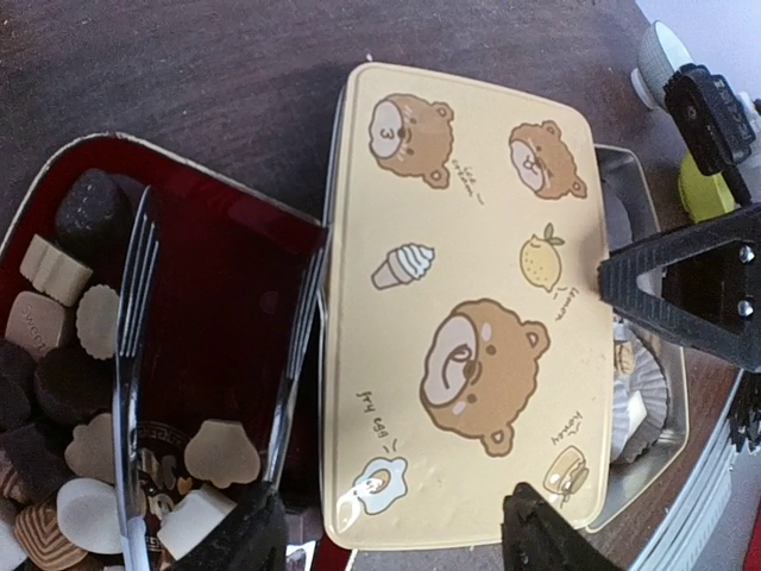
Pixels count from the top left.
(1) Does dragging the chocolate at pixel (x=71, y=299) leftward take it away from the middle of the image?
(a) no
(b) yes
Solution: (b) yes
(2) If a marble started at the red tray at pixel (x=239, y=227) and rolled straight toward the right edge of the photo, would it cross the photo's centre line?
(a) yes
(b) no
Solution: (a) yes
